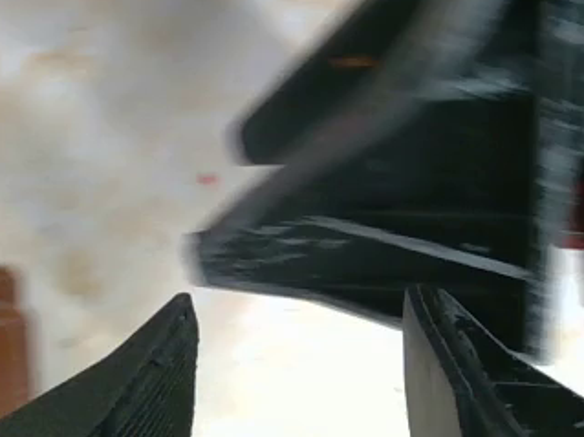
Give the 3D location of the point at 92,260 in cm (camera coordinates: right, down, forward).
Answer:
(-5.6, 1.2, 22.5)

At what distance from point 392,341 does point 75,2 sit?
0.150 metres

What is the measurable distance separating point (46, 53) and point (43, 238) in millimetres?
51

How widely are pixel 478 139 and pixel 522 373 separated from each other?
0.165ft

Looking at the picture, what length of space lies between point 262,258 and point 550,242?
0.063 meters

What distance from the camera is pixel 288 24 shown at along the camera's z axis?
25.5 centimetres

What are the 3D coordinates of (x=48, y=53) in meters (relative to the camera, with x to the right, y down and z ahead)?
(-0.067, -0.046, 0.219)

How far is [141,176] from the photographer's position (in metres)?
0.232

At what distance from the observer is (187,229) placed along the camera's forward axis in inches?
9.38

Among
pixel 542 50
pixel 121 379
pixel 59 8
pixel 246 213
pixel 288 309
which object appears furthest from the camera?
pixel 288 309

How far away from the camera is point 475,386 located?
99 millimetres

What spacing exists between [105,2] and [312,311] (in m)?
0.115

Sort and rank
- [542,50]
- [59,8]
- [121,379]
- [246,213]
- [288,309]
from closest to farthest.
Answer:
[121,379] → [542,50] → [246,213] → [59,8] → [288,309]

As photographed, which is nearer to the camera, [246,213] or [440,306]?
[440,306]

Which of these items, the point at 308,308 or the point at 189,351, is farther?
the point at 308,308

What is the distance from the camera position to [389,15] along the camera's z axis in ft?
0.604

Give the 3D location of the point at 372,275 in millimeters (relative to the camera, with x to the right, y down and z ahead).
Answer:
(17, 12, 168)

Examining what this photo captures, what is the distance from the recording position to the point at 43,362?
0.715 ft

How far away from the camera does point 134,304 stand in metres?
0.230

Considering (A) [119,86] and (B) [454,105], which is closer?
(B) [454,105]

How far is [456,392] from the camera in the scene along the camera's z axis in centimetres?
9.7

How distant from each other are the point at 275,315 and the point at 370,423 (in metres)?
0.053

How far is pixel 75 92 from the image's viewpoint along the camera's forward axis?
0.732 feet
